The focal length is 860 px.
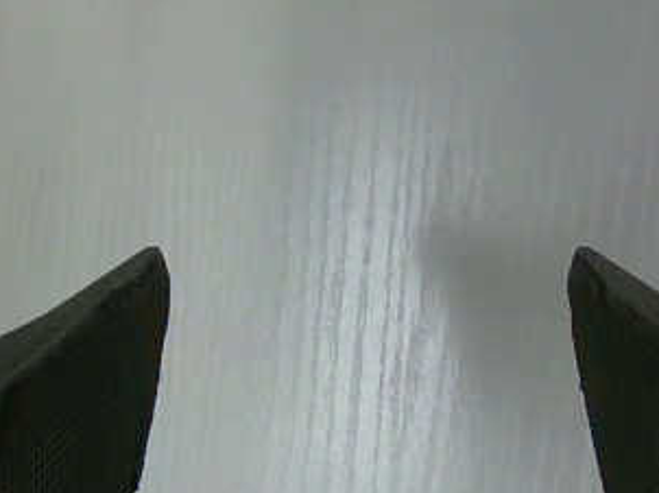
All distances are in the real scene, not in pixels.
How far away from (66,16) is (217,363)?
0.11 meters

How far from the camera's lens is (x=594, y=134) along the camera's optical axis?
0.18 meters

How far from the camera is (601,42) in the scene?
0.18 m

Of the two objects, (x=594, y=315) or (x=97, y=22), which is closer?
(x=594, y=315)

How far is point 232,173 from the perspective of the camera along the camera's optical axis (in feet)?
0.73

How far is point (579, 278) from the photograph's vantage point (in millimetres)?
141

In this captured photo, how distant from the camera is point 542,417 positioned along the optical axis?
0.19 metres

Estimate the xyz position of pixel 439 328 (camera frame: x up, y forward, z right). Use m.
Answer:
(-0.019, 0.203, 0.026)

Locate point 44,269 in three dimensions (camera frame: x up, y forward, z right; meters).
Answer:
(-0.006, 0.251, -0.081)

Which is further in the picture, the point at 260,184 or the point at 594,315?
the point at 260,184

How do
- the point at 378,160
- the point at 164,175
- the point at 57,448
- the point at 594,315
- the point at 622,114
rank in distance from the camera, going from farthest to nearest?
the point at 164,175
the point at 378,160
the point at 622,114
the point at 594,315
the point at 57,448

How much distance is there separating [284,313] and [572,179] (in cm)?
7.9

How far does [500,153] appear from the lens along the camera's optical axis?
0.19m

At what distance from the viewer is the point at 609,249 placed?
185mm

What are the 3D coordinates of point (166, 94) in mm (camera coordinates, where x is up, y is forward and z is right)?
(41, 231, -44)

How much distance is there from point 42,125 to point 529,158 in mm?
141

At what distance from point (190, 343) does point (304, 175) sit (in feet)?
0.18

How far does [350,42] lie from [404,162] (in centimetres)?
3.3

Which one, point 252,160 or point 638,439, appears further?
point 252,160

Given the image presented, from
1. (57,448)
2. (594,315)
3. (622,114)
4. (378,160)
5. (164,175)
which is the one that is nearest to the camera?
(57,448)

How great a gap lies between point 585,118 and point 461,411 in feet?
0.24

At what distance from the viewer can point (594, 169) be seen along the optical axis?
0.19 metres

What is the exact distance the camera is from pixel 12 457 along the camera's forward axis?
3.56 inches
